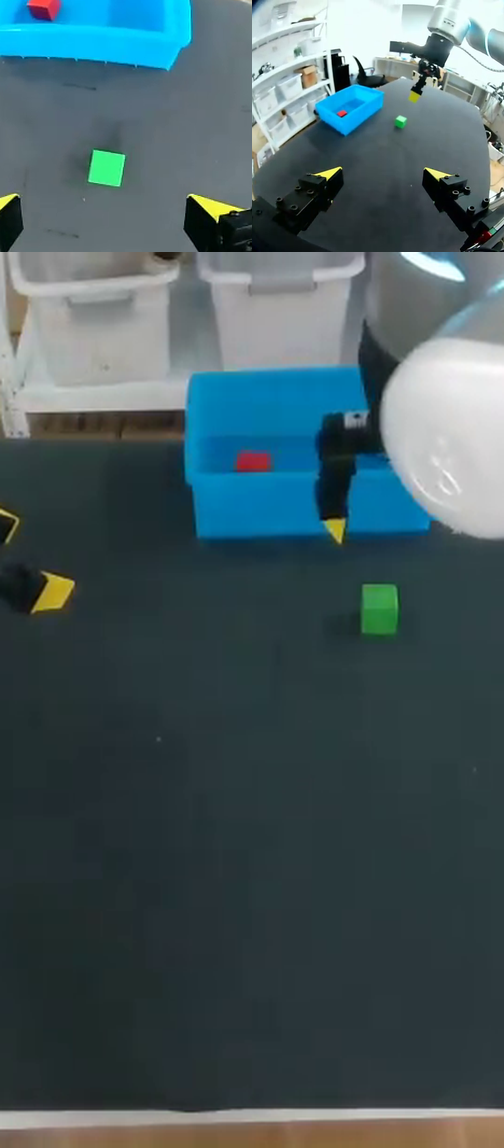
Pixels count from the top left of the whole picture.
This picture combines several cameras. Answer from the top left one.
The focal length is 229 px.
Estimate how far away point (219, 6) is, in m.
0.273
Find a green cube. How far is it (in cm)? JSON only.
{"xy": [107, 168], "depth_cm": 19.9}
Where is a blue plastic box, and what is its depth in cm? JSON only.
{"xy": [84, 45], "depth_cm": 21.9}
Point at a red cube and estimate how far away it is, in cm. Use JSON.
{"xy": [42, 3], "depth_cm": 23.9}
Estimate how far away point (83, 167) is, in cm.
22.7
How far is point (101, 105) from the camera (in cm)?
24.1
